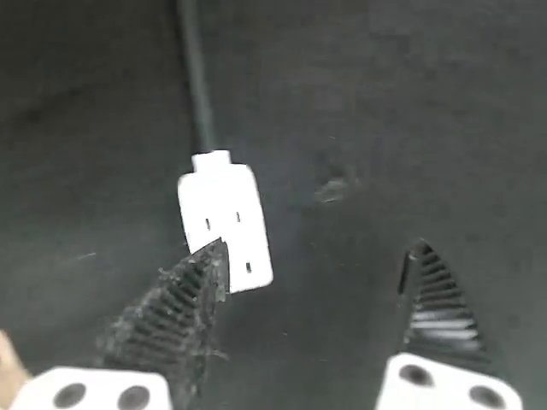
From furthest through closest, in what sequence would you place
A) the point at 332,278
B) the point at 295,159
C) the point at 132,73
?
the point at 332,278 → the point at 295,159 → the point at 132,73

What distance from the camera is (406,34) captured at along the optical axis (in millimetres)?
168

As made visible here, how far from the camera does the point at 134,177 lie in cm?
15.3

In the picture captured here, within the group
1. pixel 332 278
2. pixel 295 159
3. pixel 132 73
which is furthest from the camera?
pixel 332 278

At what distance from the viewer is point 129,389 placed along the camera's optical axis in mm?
73

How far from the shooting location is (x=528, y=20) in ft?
0.602

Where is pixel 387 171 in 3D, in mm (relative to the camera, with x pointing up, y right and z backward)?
(13, 57, -186)

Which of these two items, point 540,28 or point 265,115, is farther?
point 540,28

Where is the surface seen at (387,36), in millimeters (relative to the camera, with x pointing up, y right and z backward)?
(69, 51, -166)

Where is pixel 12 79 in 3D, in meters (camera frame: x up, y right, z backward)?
(0.041, -0.087, -0.133)

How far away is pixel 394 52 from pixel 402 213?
0.077 metres

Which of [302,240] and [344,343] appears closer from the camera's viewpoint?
[302,240]

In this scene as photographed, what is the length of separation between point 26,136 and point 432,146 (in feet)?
0.570

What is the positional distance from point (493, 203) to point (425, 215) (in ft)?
0.144

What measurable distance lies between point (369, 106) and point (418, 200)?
0.057m

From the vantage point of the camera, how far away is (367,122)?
0.575ft

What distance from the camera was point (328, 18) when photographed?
15.7 centimetres

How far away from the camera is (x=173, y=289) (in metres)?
0.103

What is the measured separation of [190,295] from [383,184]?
0.389 feet

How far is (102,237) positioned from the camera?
0.157 meters

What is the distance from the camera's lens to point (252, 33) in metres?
0.150

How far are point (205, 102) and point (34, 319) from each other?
112mm
